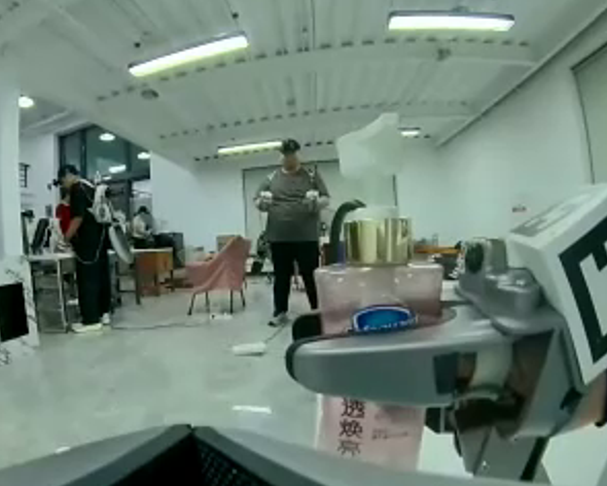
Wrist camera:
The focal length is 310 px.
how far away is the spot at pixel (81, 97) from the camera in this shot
293.3 cm or so.

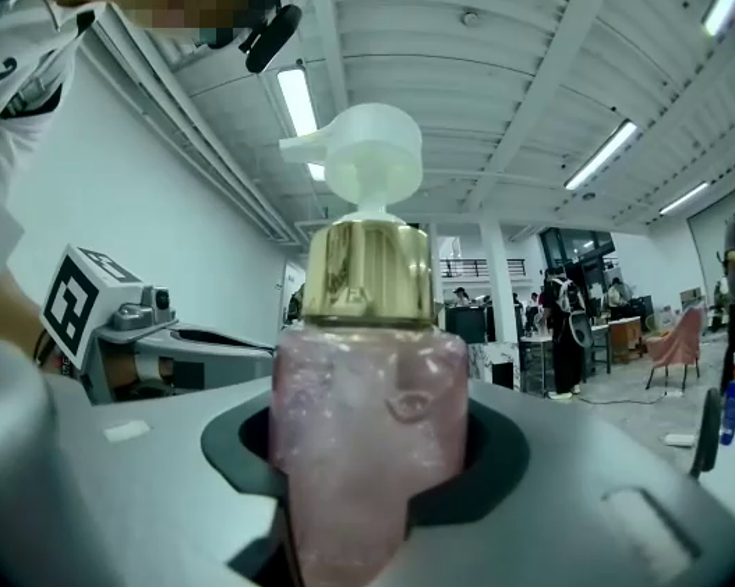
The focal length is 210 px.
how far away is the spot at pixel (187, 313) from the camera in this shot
176.1 cm or so.

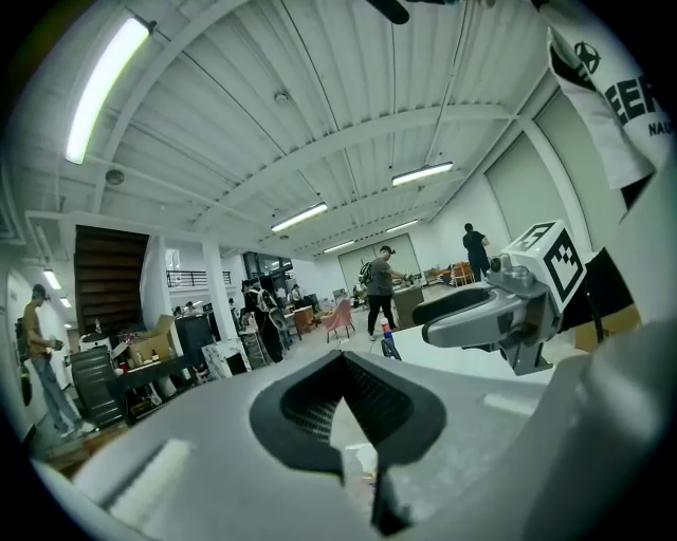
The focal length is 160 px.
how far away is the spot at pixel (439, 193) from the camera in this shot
390.3 cm or so.

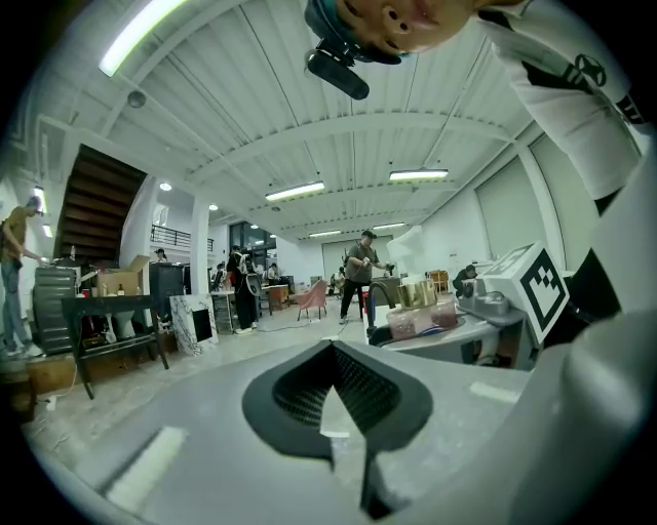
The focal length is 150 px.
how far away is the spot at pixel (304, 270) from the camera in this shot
470.4 cm or so.

